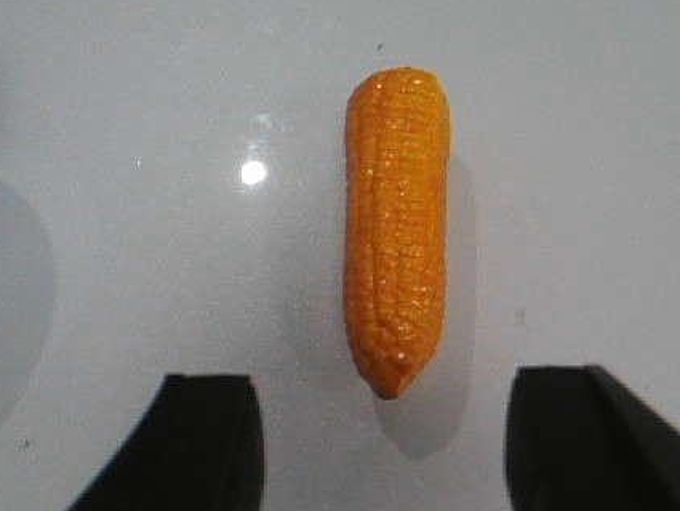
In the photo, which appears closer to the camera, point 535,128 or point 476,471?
point 476,471

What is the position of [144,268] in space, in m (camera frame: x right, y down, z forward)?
(-0.084, 0.005, 0.343)

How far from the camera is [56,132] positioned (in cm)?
37.8

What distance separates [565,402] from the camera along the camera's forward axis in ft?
0.338

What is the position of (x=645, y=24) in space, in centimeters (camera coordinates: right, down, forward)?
(14.6, -11.0, 37.0)

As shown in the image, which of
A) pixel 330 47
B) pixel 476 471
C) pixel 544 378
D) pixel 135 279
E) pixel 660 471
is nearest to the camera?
pixel 660 471

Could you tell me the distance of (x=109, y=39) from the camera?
15.70 inches

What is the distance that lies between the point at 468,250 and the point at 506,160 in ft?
0.156

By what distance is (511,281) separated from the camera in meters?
0.324

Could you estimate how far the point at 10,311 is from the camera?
0.341m

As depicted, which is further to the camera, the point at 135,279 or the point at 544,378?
the point at 135,279

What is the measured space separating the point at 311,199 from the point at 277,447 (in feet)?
0.352

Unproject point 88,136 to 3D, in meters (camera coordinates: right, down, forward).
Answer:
(-0.118, -0.056, 0.375)

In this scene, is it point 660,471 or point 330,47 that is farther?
point 330,47

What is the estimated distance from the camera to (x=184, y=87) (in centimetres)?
38.2

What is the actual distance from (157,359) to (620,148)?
0.218 m

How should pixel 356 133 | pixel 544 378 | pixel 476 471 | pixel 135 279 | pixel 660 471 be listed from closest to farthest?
pixel 660 471 < pixel 544 378 < pixel 476 471 < pixel 356 133 < pixel 135 279

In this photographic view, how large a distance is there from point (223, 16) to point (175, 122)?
66mm

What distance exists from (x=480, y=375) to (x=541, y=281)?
0.156ft

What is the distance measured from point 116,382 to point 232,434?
0.241 metres

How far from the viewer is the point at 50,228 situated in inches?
14.01

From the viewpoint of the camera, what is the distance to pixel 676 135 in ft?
1.128

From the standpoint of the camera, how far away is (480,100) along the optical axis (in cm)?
36.2
